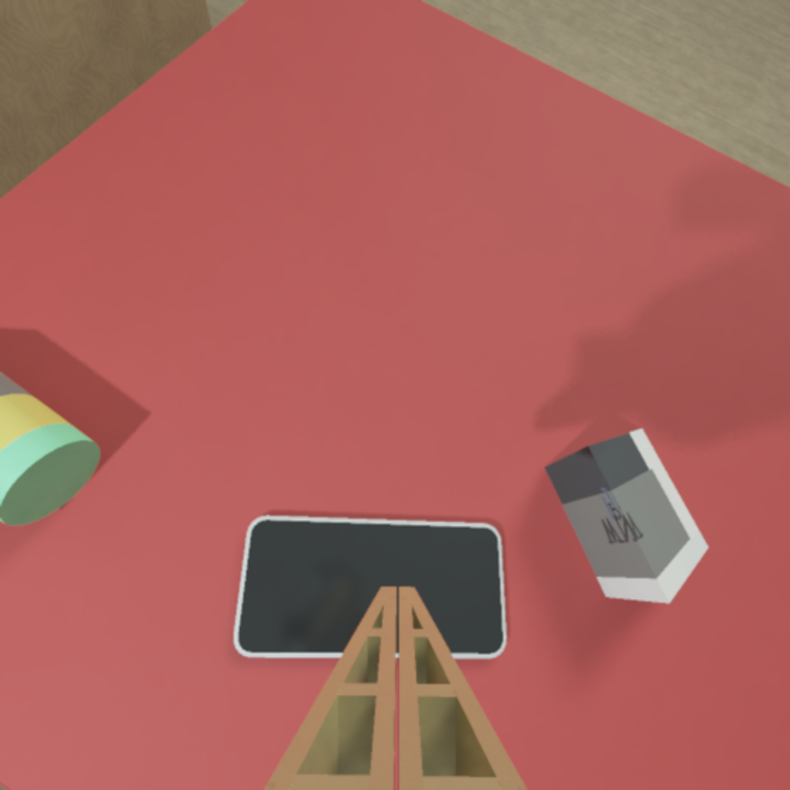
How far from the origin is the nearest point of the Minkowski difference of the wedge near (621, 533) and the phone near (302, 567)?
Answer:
~2 in.
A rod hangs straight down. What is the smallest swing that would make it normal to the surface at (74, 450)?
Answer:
~90 degrees.
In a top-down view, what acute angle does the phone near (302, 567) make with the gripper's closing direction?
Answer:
~1 degree.
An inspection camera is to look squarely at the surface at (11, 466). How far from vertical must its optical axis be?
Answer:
~2 degrees.
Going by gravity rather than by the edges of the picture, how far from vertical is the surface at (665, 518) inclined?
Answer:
~55 degrees.
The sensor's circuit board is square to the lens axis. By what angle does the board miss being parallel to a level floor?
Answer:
~22 degrees.
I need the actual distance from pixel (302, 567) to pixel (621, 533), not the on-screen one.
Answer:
~7 in.
